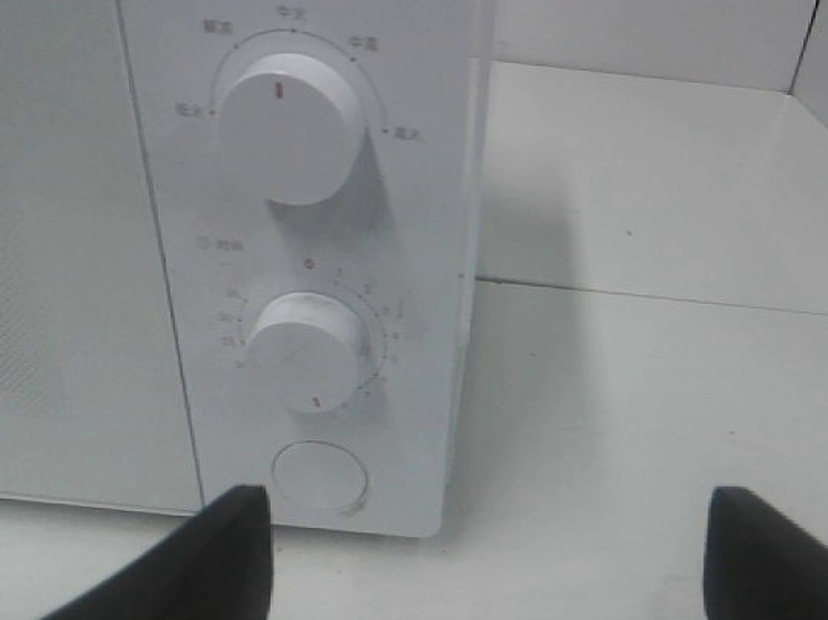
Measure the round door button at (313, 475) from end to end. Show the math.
Actual size ≈ 3.6 cm
Opposite edges: (271, 469), (366, 483)
Apparent size = √((366 - 271)² + (483 - 469)²) = 96 px
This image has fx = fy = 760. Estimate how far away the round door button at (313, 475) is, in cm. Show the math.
Depth = focal length · actual size / apparent size = 760 · 3.6 / 96 = 28.5 cm
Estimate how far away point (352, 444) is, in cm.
28.1
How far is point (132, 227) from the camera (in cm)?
23.8
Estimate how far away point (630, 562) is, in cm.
33.1
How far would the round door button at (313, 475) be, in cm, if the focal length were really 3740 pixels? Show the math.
Depth = focal length · actual size / apparent size = 3740 · 3.6 / 96 = 140.2 cm
